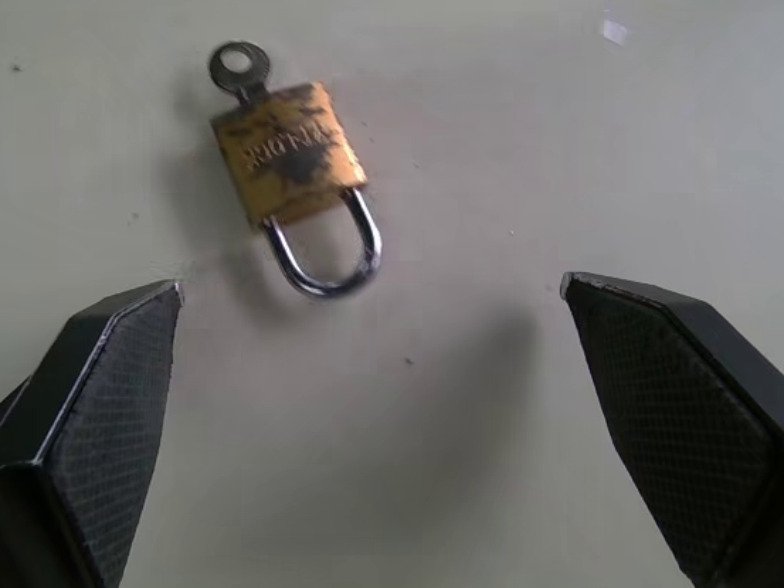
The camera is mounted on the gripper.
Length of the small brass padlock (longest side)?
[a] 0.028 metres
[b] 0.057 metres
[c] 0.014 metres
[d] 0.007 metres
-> [b] 0.057 metres
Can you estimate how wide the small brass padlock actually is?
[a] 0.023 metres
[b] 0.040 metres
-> [a] 0.023 metres
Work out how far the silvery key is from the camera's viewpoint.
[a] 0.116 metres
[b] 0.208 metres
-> [a] 0.116 metres
